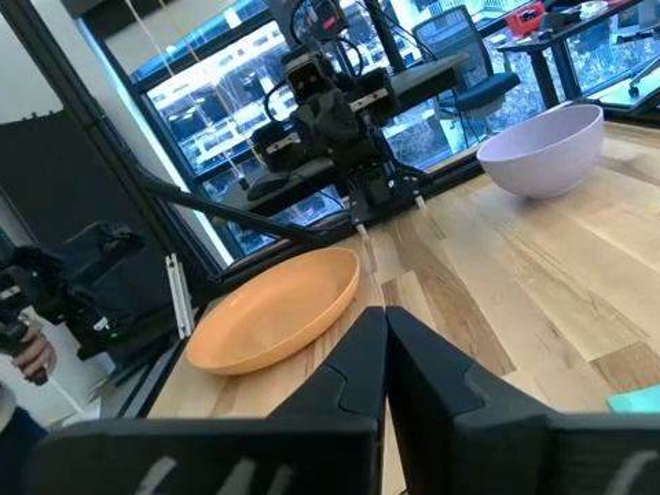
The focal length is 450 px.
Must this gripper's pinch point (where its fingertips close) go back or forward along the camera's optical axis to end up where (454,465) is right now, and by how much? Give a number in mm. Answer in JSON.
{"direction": "back", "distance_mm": 51}

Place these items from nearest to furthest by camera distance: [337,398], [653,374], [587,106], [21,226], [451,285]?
[337,398]
[653,374]
[451,285]
[587,106]
[21,226]

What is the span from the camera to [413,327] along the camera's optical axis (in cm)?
9.2

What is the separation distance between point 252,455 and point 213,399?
0.521 m

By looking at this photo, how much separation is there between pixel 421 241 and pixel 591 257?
0.248 metres

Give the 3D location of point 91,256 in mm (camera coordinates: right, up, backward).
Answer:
(-496, -19, -938)

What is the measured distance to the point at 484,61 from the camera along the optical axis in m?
3.290

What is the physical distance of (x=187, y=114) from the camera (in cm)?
377.2

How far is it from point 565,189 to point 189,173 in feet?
12.309

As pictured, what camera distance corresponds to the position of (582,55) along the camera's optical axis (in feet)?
10.476

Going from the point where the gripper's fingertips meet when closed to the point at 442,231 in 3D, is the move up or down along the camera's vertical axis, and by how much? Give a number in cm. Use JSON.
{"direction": "up", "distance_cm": 4.1}

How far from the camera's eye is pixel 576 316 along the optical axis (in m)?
0.355

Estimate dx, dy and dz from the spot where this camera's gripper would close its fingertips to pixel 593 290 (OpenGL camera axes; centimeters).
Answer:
(21.2, -1.8, -26.5)

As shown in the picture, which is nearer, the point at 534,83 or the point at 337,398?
the point at 337,398

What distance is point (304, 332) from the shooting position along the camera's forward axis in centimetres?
50.0

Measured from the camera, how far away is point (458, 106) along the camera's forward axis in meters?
3.226

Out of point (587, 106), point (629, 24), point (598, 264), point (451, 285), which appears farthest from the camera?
point (629, 24)

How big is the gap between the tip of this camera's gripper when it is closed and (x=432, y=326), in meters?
0.347

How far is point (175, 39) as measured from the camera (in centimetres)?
360.6

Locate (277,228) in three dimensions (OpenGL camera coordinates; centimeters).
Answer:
(-9.8, 3.5, -83.6)

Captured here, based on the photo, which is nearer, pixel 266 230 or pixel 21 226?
pixel 266 230

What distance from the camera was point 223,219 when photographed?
0.844 meters

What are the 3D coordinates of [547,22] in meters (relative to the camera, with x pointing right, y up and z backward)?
(1.297, 1.339, -2.601)

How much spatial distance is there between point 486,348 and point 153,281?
0.716m

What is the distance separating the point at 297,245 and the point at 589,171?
0.488 metres

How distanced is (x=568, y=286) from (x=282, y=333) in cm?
33.8
